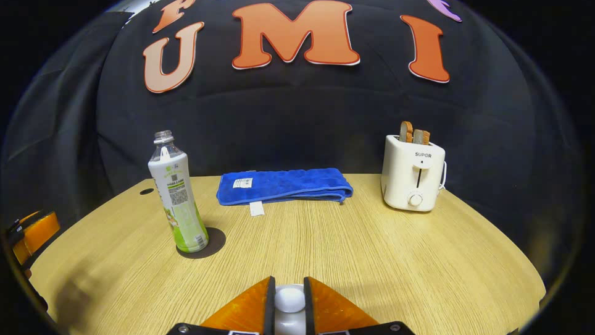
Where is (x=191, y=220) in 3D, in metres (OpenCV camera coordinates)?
(-0.176, 0.095, 0.283)

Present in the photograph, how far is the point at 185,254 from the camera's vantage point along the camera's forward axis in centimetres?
27.6

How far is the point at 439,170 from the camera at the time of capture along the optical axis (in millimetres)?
389

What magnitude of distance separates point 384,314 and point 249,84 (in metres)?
0.70

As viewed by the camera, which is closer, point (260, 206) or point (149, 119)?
point (260, 206)

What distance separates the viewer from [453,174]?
0.65 metres

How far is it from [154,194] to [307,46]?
2.437 feet

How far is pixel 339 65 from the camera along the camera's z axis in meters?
0.53

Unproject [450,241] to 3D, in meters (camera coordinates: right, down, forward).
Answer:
(0.319, 0.153, 0.287)

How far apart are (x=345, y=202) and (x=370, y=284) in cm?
29.5

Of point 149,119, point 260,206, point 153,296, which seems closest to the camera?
point 153,296

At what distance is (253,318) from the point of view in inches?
3.04

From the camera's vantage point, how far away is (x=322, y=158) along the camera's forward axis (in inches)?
26.70

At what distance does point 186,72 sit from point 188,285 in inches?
28.43

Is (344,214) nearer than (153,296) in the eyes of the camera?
No

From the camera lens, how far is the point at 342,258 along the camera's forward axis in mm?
282

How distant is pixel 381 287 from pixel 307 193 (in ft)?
1.11

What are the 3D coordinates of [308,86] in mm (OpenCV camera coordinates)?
(39, -289, 577)

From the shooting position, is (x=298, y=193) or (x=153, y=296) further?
(x=298, y=193)

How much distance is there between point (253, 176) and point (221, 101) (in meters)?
0.31

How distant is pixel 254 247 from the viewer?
1.026 feet

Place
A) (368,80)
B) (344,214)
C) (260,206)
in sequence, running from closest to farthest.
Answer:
(344,214) → (260,206) → (368,80)

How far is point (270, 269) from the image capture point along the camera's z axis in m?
0.26
